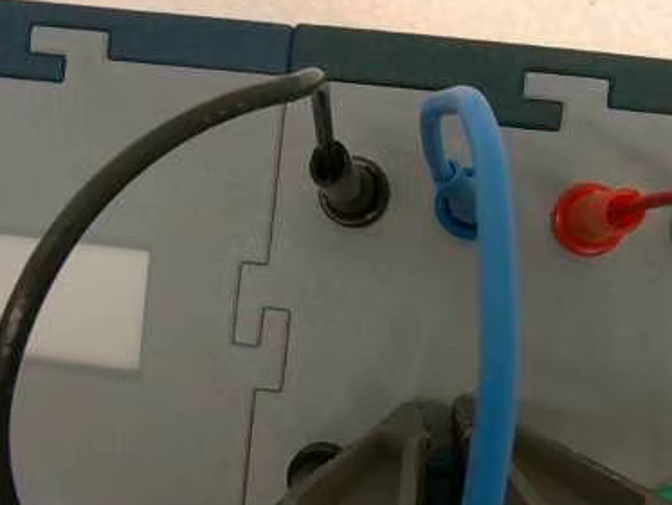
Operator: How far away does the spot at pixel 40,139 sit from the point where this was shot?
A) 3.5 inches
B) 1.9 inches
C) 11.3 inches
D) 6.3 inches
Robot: D
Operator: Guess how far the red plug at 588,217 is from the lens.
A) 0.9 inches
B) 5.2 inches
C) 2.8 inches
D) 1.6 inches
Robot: B
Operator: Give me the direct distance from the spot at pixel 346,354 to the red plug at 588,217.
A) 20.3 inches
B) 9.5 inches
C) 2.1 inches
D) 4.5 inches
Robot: C
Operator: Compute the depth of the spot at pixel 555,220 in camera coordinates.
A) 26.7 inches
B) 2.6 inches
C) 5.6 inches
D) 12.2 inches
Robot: C
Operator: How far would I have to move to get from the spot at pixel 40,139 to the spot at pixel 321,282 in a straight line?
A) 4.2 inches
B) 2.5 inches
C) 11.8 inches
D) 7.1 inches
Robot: B
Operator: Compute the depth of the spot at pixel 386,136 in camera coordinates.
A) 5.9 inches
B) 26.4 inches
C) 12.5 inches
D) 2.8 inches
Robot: A
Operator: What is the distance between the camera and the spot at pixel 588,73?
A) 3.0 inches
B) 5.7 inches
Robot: B
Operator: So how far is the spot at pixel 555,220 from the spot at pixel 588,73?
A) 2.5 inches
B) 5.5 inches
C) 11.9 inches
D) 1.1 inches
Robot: D
